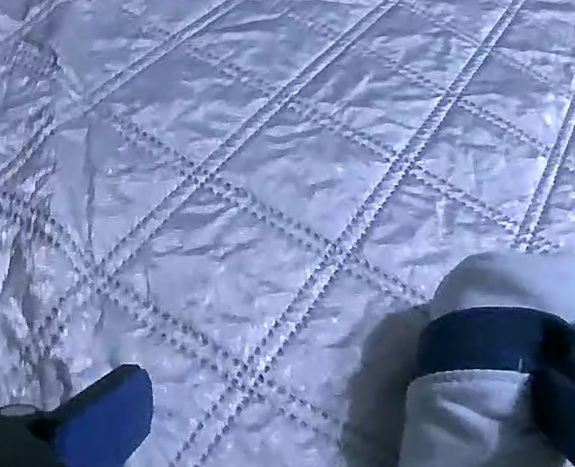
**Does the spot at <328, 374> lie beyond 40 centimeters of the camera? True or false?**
False.

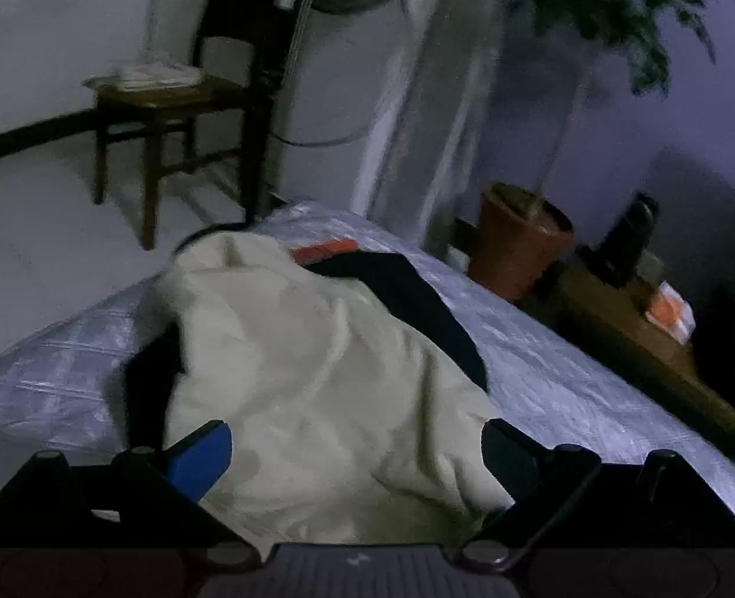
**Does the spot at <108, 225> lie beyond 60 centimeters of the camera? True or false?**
True.

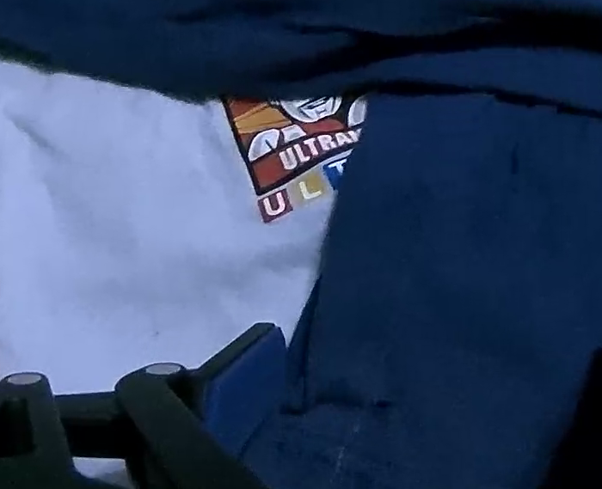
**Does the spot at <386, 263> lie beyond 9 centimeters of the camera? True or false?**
True.

